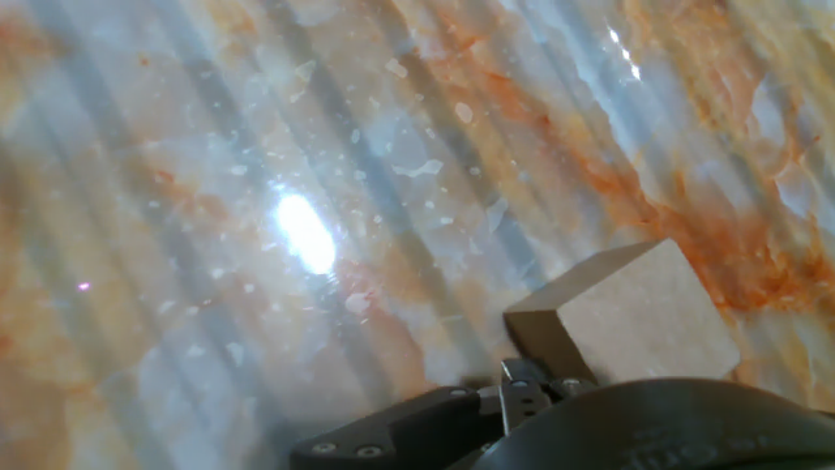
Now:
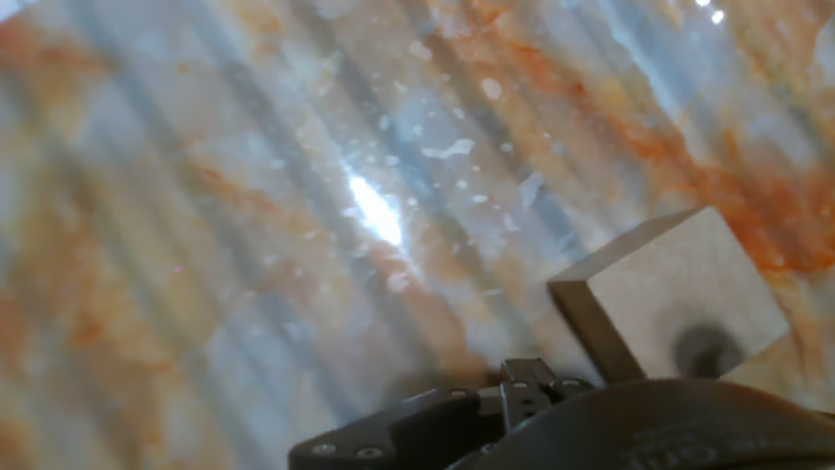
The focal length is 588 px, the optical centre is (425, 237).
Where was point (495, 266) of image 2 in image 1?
[457, 291]
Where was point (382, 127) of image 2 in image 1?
[353, 140]
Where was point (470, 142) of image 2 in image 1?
[439, 164]
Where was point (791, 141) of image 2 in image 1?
[732, 187]
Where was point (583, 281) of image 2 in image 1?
[552, 310]
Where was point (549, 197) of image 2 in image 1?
[514, 224]
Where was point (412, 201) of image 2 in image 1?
[378, 219]
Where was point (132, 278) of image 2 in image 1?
[61, 284]
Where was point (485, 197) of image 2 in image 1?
[451, 220]
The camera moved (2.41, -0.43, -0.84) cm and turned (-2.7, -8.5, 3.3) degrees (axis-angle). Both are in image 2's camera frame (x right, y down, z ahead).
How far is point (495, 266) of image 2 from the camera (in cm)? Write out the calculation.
Match in image 1: (457, 291)
Lens distortion: small
With the camera's turn undone = (457, 291) rotated by (2.7, 8.5, -3.3) degrees = (548, 259)
Shift in x = 548 − 495 = 53 px
Pixels from centre = 548 − 425 = 123 px
Depth = (focal length × move right − pixels from centre × move ahead) / shift = (588 × 2.41 − 123 × (-0.84)) / 53 = (1417.08 − (-103.32)) / 53 = 1520.4 / 53 = 28.7 cm
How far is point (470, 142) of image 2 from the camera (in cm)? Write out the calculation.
Match in image 1: (439, 164)
Lens distortion: small
With the camera's turn undone = (439, 164) rotated by (2.7, 8.5, -3.3) degrees = (522, 131)
Shift in x = 522 − 470 = 52 px
Pixels from centre = 522 − 425 = 97 px
Depth = (focal length × move right − pixels from centre × move ahead) / shift = (588 × 2.41 − 97 × (-0.84)) / 52 = (1417.08 − (-81.48)) / 52 = 1498.56 / 52 = 28.8 cm
